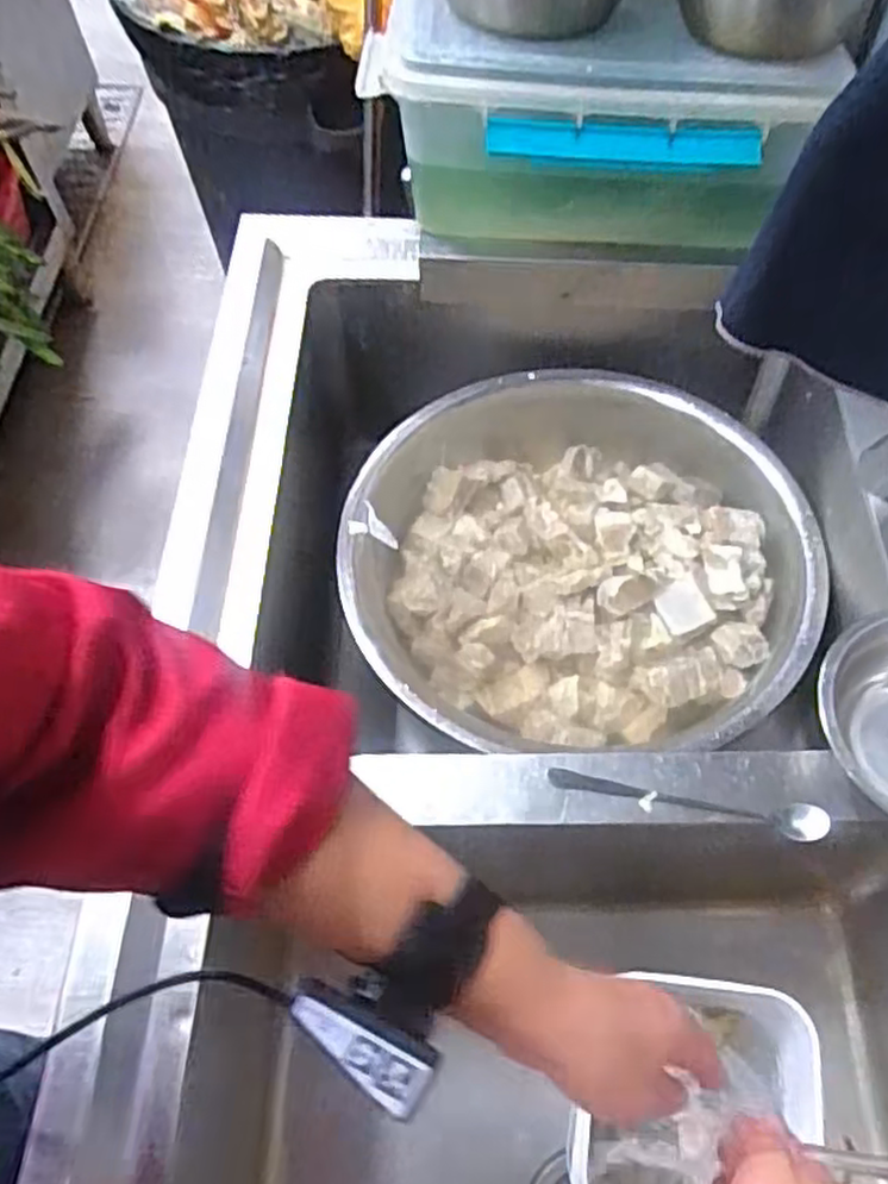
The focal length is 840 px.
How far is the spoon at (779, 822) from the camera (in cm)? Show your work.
Opposite edges: (553, 786), (832, 829)
Real size across the line of sight ≈ 19.7 cm
Apparent size = sqrt((832 - 553)^2 + (829 - 786)^2) = 282 px
Distance from the camera = focal length * real size / apparent size = 840 * 19.7 / 282 = 58.7 cm
